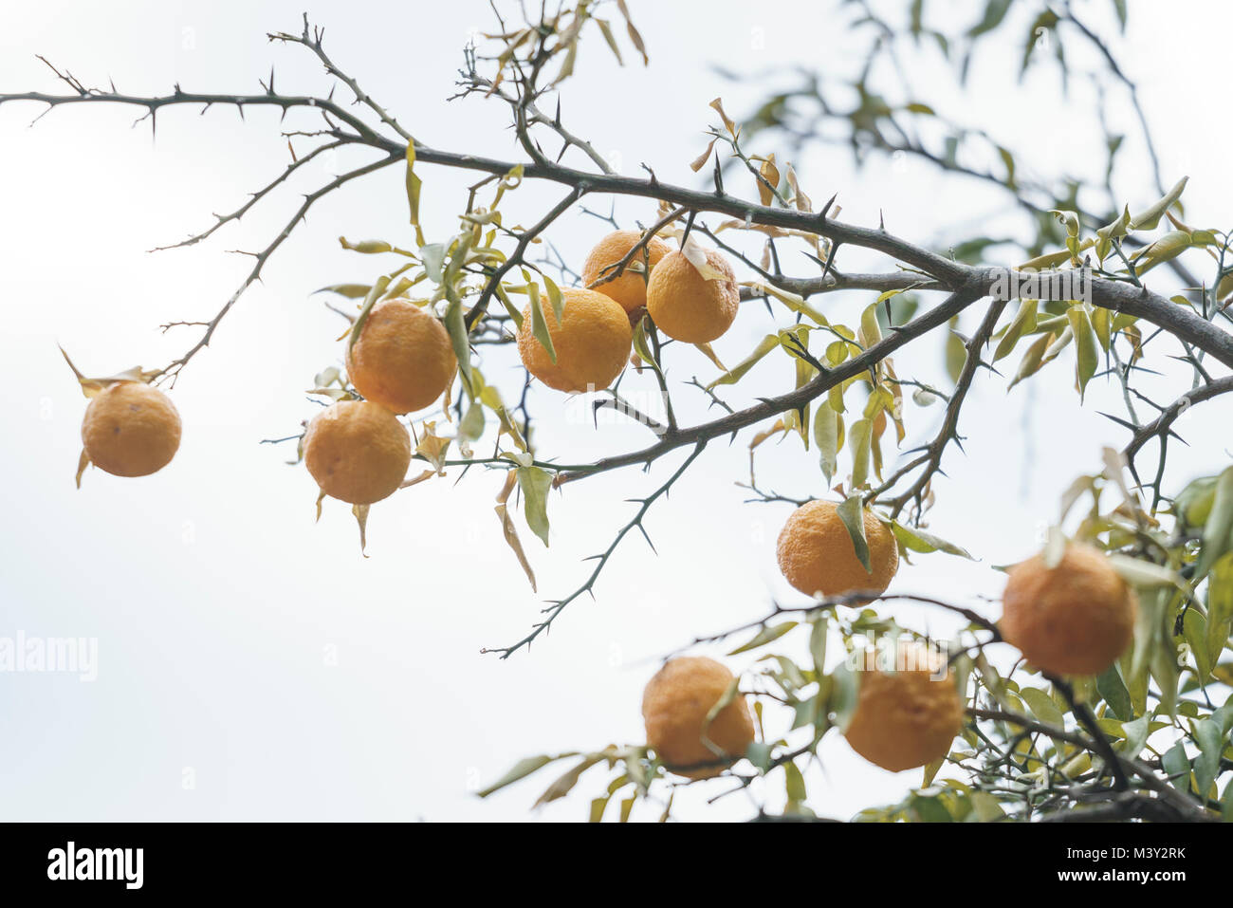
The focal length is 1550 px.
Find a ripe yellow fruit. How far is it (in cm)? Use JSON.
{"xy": [1069, 612], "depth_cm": 73.5}
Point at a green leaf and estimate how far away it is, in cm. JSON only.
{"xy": [414, 186], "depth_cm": 89.4}
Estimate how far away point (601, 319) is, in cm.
98.6
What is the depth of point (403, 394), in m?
0.918
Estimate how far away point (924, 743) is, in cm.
81.8
